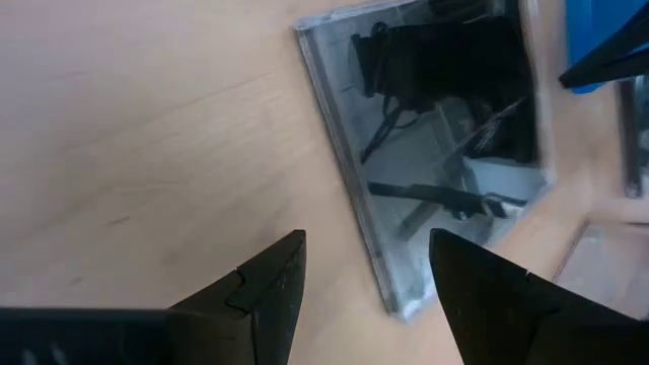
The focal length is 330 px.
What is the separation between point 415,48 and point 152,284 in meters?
0.140

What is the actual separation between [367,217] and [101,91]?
0.102m

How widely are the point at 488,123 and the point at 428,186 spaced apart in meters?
0.061

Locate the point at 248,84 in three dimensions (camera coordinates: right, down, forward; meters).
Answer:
(-0.026, -0.033, 0.107)

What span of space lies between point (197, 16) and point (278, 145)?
46 mm

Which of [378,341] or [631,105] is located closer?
[378,341]

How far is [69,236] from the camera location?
0.273ft

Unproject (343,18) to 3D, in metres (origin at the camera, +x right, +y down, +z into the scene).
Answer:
(0.006, -0.064, 0.126)

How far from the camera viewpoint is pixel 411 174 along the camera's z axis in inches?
6.06

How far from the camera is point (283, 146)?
0.116 m

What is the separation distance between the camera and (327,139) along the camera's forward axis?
0.127 metres

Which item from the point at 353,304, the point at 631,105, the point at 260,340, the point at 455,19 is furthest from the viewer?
the point at 631,105

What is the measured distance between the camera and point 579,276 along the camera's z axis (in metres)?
0.288

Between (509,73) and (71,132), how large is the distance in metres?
0.213

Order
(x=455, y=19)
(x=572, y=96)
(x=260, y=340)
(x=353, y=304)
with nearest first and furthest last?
(x=260, y=340) < (x=353, y=304) < (x=455, y=19) < (x=572, y=96)

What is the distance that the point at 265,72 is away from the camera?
110mm

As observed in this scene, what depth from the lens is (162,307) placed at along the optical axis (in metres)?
0.098

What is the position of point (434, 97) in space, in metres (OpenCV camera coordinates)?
(0.052, -0.043, 0.159)

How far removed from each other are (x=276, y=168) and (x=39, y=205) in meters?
0.065

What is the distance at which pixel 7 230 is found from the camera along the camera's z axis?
0.251 feet

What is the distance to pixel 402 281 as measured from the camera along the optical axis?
157 millimetres

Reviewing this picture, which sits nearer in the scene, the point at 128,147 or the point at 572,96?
the point at 128,147
